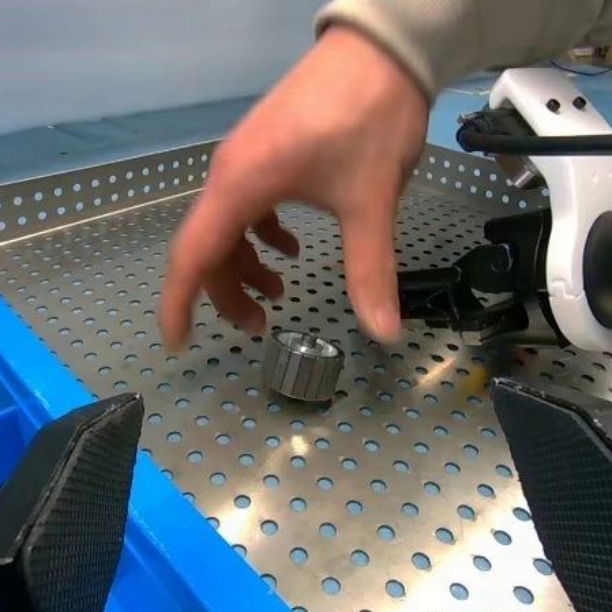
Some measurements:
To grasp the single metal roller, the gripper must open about 3.7 centimeters.
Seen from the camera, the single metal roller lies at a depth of 25.1 centimeters.
